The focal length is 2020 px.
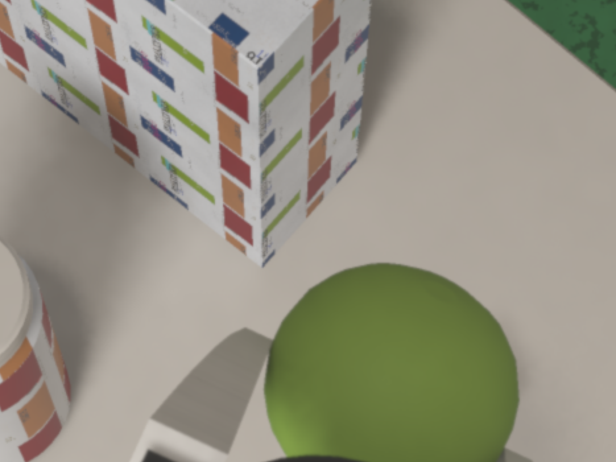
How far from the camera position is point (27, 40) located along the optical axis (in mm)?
820

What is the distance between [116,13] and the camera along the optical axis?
71.8cm

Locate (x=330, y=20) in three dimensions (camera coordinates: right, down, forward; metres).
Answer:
(0.008, -0.072, 0.696)

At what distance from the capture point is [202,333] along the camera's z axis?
83.3cm

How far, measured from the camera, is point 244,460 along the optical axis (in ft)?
2.670

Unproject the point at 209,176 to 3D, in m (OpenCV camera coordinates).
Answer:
(-0.039, -0.021, 0.793)

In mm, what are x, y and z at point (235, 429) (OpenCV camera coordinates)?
(-15, 41, 418)

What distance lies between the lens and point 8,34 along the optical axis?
832 mm

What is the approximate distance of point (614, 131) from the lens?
34.17 inches

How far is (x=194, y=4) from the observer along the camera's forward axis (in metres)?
0.671

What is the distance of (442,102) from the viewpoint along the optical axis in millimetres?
872

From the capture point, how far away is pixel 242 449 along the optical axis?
81.6 centimetres
